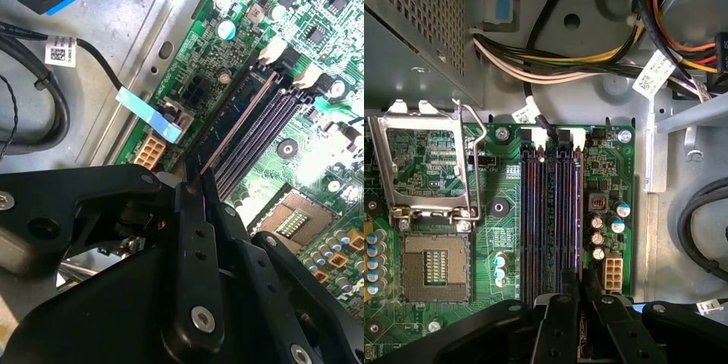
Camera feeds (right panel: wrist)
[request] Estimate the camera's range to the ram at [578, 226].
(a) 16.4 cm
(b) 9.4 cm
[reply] a
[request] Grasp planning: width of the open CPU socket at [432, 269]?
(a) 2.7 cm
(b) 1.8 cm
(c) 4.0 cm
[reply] c
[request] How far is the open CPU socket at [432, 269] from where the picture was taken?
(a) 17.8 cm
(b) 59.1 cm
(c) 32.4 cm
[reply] a
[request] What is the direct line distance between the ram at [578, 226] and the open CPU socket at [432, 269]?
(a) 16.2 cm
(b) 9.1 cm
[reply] b
